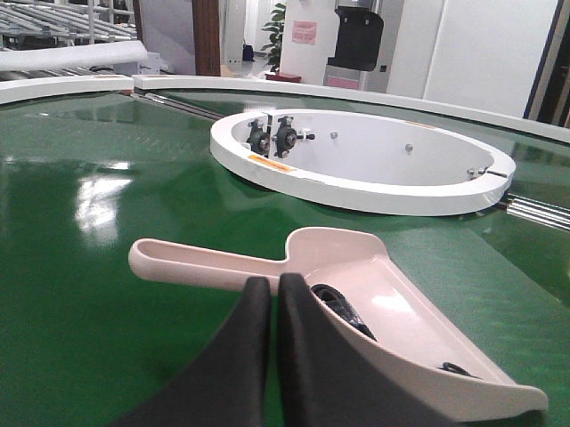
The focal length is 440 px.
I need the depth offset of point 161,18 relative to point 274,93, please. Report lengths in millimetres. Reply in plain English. Roughly 371 millimetres.
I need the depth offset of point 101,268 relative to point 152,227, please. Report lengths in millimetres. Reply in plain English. Roughly -94 millimetres.
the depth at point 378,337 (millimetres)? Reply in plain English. Its depth is about 372 millimetres.
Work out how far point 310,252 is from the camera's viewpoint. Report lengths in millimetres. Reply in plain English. Roughly 442 millimetres.
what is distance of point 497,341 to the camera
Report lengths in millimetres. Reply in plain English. That's 392 millimetres.
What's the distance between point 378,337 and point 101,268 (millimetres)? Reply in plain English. roughly 266 millimetres
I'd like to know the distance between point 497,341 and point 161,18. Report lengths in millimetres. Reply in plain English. Straight line: 1992 millimetres.
